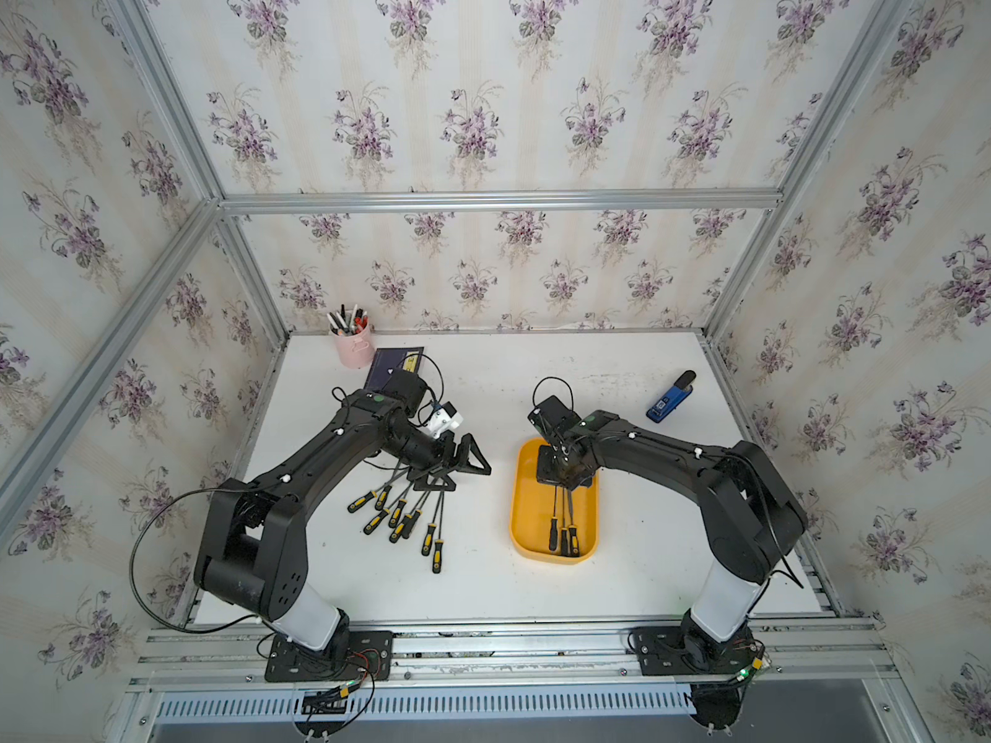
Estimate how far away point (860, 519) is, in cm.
78.4
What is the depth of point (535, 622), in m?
0.799
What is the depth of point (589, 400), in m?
1.090
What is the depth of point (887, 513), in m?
0.762
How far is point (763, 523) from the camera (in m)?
0.478
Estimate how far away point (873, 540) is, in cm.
78.6
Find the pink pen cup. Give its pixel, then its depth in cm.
(352, 332), 105.5 cm
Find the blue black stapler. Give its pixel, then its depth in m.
(682, 387), 1.050 m
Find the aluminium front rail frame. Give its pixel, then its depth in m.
(827, 652), 0.766 m
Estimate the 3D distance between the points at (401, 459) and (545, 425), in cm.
24.3
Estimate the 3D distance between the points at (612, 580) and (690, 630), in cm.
17.6
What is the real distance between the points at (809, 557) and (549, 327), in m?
0.773
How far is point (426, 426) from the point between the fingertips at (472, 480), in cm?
12.5
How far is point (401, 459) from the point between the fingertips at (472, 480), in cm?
14.2
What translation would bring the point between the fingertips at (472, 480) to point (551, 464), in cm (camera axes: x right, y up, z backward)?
14.3, 2.3, -2.3
